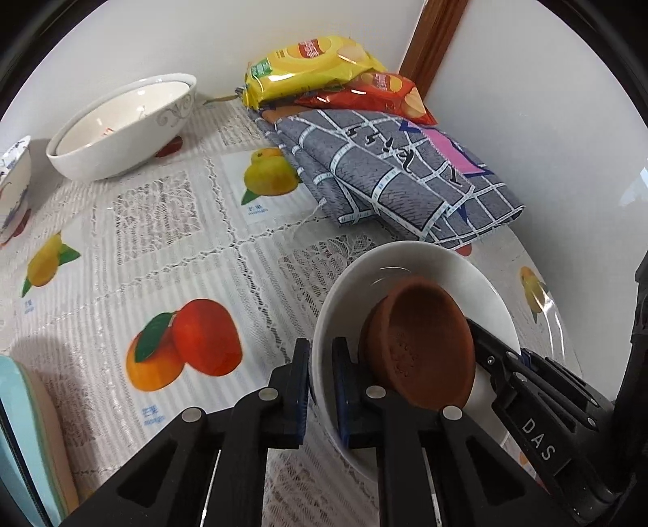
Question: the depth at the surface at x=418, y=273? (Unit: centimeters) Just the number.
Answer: 13.4

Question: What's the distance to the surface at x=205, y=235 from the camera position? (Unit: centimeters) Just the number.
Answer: 17.6

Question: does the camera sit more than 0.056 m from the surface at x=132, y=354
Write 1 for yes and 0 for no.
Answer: 1

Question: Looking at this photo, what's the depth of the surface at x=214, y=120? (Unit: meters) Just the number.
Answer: 0.255

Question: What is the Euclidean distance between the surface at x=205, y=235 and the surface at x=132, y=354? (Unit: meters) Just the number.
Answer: 0.104

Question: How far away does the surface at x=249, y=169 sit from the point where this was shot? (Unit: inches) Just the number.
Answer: 8.4

